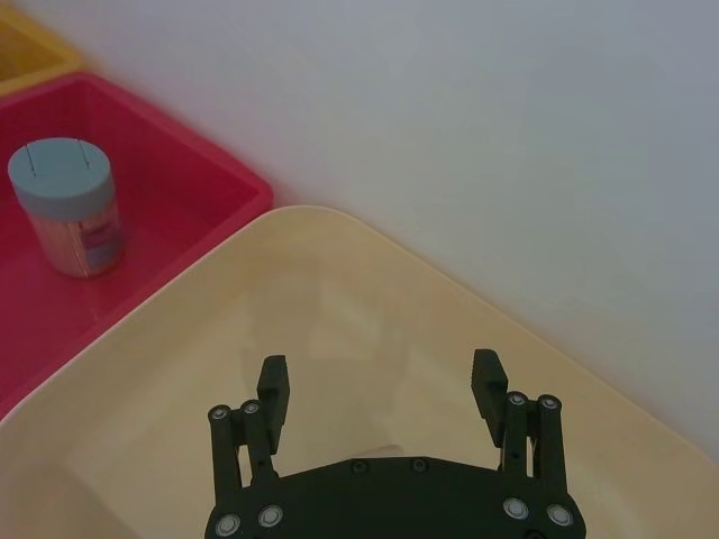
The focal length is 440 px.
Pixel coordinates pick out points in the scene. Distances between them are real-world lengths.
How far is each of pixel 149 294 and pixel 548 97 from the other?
217 millimetres

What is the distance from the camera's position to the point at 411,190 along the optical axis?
0.278 m

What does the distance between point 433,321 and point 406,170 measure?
0.327ft

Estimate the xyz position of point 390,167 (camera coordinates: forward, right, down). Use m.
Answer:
(0.278, 0.018, -0.064)

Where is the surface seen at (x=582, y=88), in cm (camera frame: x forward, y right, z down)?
(19.0, 9.6, -7.9)

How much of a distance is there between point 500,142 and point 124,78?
1.013ft

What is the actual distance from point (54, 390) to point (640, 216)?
26.7 cm

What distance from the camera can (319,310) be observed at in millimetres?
315

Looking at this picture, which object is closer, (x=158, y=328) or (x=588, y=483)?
(x=158, y=328)

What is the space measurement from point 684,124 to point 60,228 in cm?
31.5

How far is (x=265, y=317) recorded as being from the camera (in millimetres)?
302

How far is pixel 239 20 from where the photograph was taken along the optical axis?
0.909 feet

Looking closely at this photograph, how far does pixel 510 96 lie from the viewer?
21.0cm

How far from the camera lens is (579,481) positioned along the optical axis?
28.4cm

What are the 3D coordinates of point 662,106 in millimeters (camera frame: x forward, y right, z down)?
(176, 121, -66)

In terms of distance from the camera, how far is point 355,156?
289 millimetres

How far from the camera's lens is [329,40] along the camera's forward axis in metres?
0.250

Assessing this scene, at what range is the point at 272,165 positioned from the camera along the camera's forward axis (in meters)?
0.334

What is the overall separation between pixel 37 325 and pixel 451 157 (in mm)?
269

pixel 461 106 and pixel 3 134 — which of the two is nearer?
pixel 461 106

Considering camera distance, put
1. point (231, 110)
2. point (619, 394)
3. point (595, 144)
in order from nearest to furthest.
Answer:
point (595, 144)
point (619, 394)
point (231, 110)

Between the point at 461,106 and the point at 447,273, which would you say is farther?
the point at 447,273

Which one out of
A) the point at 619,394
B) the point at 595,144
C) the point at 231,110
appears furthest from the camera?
the point at 231,110
